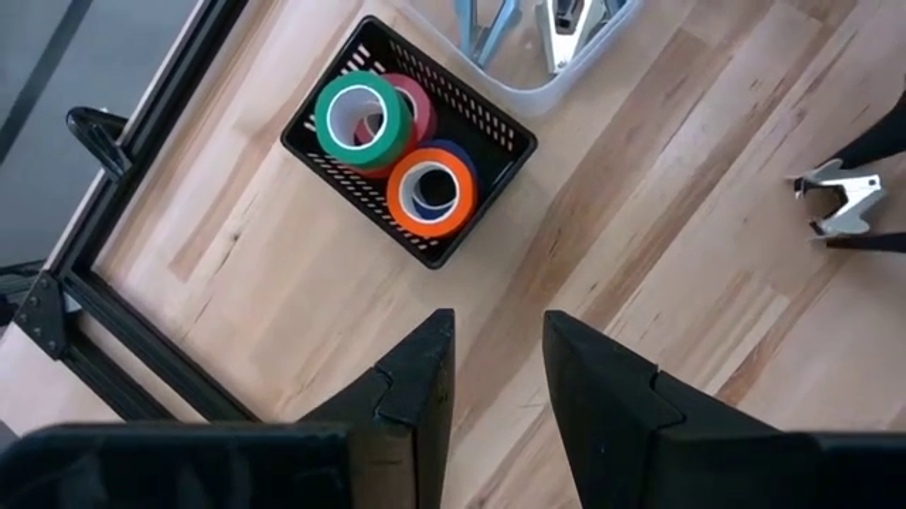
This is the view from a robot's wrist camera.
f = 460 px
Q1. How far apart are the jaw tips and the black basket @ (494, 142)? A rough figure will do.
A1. around 265 millimeters

